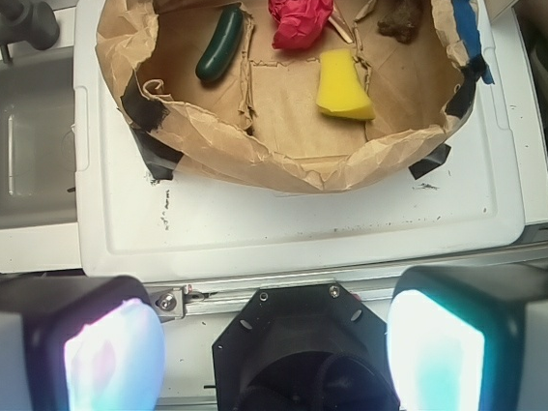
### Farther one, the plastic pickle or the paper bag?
The plastic pickle, it's more distant.

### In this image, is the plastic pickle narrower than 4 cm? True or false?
True

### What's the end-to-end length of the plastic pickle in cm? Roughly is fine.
That's around 7 cm.

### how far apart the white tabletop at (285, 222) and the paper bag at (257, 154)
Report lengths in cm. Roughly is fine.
It comes to 13 cm.

